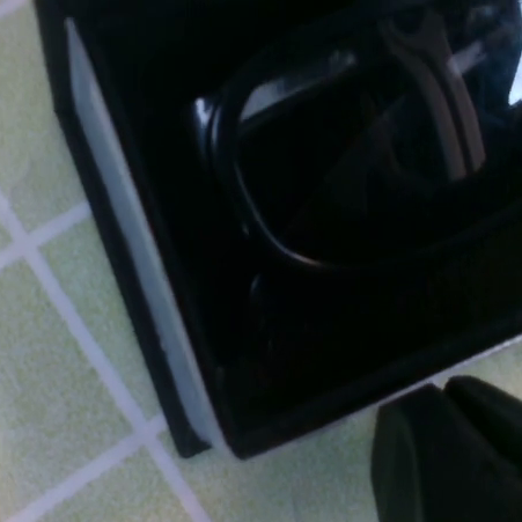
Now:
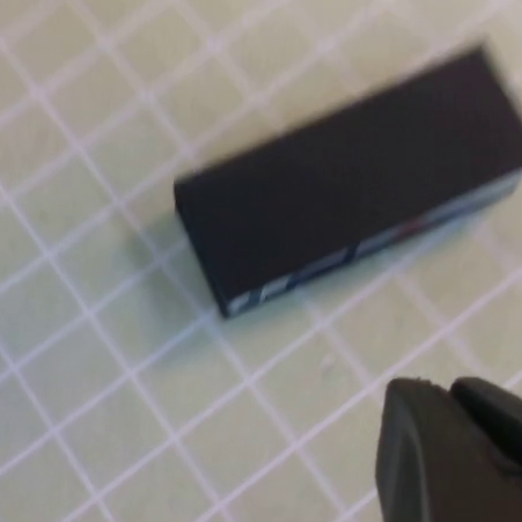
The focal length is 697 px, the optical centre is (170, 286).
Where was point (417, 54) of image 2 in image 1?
out of view
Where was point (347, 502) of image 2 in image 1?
out of view
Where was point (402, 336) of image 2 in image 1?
out of view
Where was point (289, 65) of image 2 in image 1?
out of view
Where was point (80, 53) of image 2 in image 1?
out of view
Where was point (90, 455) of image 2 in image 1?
out of view
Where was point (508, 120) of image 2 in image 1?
out of view
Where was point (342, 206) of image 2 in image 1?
out of view
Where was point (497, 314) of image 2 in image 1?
out of view
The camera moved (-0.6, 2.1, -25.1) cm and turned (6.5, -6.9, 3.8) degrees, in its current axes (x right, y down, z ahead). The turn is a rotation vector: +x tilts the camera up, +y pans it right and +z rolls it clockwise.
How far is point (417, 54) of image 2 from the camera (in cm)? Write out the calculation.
In image 1: out of view, so can't triangulate
Depth: about 40.5 cm
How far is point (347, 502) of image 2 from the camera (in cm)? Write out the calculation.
In image 1: out of view, so can't triangulate
Depth: about 34.9 cm
